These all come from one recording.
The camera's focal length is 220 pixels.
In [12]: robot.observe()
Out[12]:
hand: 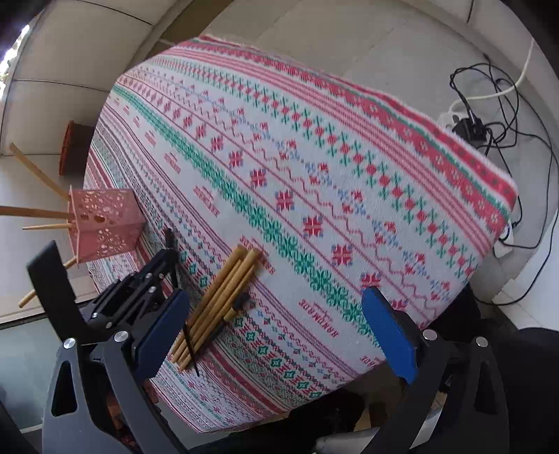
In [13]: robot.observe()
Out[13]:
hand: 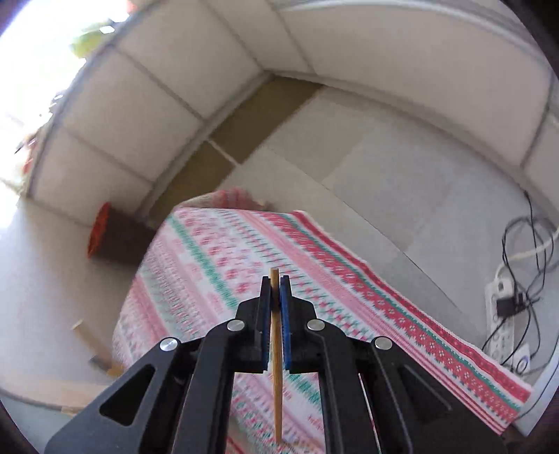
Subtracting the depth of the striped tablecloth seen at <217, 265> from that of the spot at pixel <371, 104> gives 281mm.
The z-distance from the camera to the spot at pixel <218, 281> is 307mm.
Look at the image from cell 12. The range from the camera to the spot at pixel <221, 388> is 224mm.
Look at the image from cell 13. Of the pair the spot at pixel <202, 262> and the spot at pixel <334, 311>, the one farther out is the spot at pixel <202, 262>.
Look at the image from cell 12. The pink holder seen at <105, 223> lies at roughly 193mm from the camera.
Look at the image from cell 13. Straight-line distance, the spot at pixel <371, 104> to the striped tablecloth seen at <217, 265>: 705mm.
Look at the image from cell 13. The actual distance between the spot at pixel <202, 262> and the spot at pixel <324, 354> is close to 309mm.
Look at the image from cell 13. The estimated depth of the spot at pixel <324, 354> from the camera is 64mm.
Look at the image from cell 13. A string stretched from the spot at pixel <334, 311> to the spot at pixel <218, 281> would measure 175mm.
